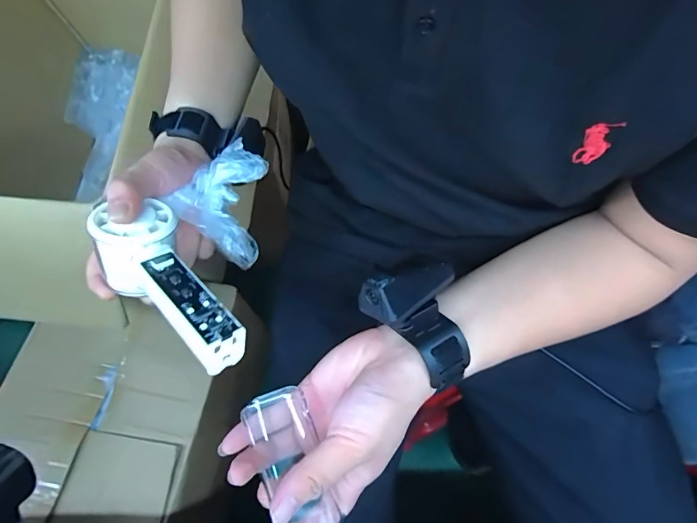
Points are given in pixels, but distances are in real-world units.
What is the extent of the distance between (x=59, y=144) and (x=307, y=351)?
910 millimetres

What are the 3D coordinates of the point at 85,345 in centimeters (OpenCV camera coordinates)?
(-50.8, 16.3, 77.6)

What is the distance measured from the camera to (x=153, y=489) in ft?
2.42

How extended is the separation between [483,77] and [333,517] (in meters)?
0.30

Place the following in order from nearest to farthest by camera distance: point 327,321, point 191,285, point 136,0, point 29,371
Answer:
point 191,285
point 327,321
point 29,371
point 136,0

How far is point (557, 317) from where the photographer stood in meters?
0.30

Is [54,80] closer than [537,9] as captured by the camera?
No

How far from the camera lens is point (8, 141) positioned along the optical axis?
81.0 centimetres

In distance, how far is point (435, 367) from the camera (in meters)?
0.26

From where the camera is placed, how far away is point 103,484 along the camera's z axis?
694 mm

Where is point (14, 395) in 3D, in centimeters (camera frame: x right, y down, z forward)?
(-57.6, 23.1, 69.4)

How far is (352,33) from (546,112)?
121 mm

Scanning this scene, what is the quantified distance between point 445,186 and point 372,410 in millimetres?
181

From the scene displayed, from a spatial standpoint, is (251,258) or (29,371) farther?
(29,371)

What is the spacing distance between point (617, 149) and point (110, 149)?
92.7 centimetres

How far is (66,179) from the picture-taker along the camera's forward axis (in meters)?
0.98

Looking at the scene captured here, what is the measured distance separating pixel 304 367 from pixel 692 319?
406 millimetres

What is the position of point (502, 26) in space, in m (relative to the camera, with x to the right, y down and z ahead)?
(0.077, -0.118, 0.203)

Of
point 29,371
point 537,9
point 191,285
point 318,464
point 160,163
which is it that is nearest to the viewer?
point 537,9

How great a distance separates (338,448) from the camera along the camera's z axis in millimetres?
237

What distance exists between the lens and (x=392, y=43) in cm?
23.9

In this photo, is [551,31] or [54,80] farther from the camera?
[54,80]

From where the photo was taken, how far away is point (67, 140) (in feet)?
3.21
